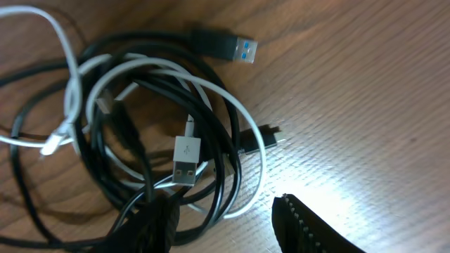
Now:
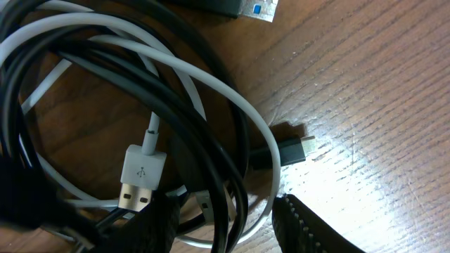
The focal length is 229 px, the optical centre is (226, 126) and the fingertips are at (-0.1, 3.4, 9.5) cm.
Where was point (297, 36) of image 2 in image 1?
[269, 71]
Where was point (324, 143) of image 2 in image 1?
[290, 137]
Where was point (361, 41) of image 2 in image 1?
[308, 73]
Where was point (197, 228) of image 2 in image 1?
[207, 196]
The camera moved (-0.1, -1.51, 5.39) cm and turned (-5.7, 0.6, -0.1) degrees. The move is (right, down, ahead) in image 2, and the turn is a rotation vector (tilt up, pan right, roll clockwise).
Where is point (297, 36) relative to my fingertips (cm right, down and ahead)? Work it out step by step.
Same point in image 1: (269, 71)
Lens distortion: small
Corrected for the turn = (269, 71) rotated by (5.7, -0.6, 0.1) degrees = (268, 46)
Disparity in x = 268 - 297 = -29 px
Pixels from centre = 268 - 226 = 42 px
Depth = (focal length * move right - pixels from centre * move ahead) / disparity = (229 * (-0.1) - 42 * 5.39) / (-29) = (-22.9 - 226.38) / (-29) = -249.28 / (-29) = 8.6 cm
Right of the camera = (x - centre x) * depth / focal length = (297 - 226) * 8.6 / 229 = 2.7 cm
Down from the camera = (y - centre y) * depth / focal length = (36 - 126) * 8.6 / 229 = -3.4 cm
From the fingertips = (right, down, depth) - fingertips = (2.7, -3.4, 8.6) - (-0.1, 3.4, 9.5) = (2.8, -6.8, -0.9) cm
If I closed now, would that point be between the fingertips? no
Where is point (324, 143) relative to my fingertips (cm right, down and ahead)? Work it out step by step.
Same point in image 1: (290, 137)
Lens distortion: small
Corrected for the turn = (290, 137) rotated by (5.7, -0.6, 0.1) degrees = (287, 114)
Disparity in x = 287 - 324 = -37 px
Pixels from centre = 287 - 226 = 61 px
Depth = (focal length * move right - pixels from centre * move ahead) / disparity = (229 * (-0.1) - 61 * 5.39) / (-37) = (-22.9 - 328.79) / (-37) = -351.69 / (-37) = 9.5 cm
Right of the camera = (x - centre x) * depth / focal length = (324 - 226) * 9.5 / 229 = 4.1 cm
Down from the camera = (y - centre y) * depth / focal length = (143 - 126) * 9.5 / 229 = 0.7 cm
From the fingertips = (right, down, depth) - fingertips = (4.1, 0.7, 9.5) - (-0.1, 3.4, 9.5) = (4.2, -2.7, 0.0) cm
If I closed now, would that point be between the fingertips? no
